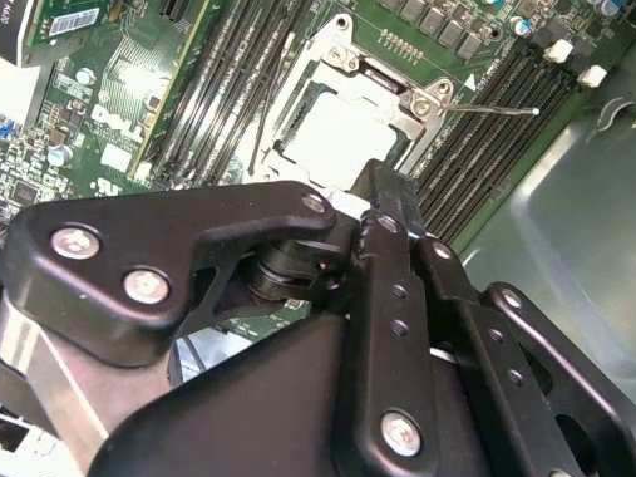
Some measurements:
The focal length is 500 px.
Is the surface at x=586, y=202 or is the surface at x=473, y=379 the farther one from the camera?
surface at x=586, y=202

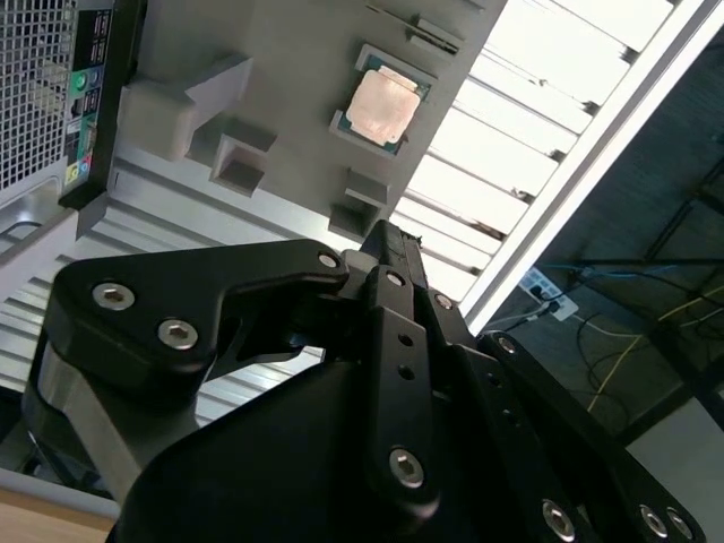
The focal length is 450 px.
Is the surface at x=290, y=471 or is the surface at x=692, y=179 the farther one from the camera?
surface at x=692, y=179

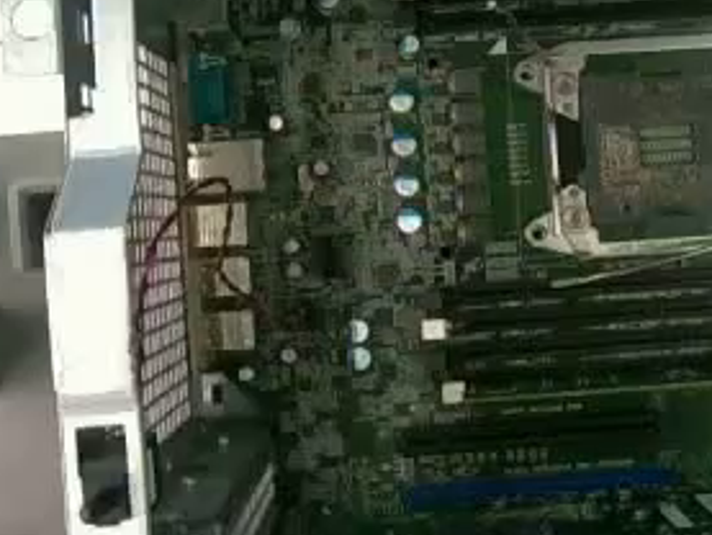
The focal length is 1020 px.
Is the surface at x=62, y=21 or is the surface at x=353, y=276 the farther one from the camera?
surface at x=353, y=276

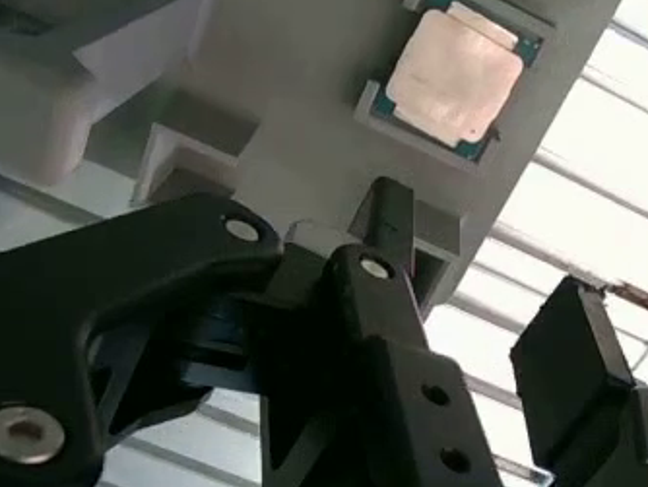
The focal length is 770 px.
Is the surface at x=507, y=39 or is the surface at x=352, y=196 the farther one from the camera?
surface at x=352, y=196

